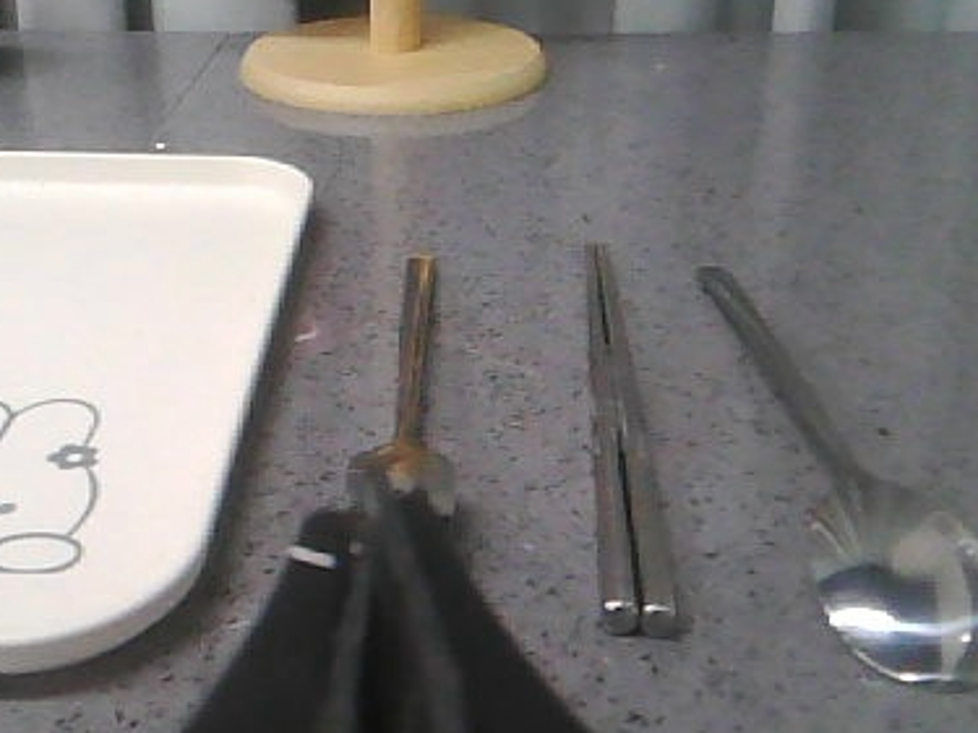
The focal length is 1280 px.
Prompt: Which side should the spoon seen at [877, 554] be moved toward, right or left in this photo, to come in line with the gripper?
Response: left

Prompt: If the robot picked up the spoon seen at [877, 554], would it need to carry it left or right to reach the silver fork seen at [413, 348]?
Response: left

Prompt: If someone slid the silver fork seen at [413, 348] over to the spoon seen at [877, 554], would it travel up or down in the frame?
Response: down

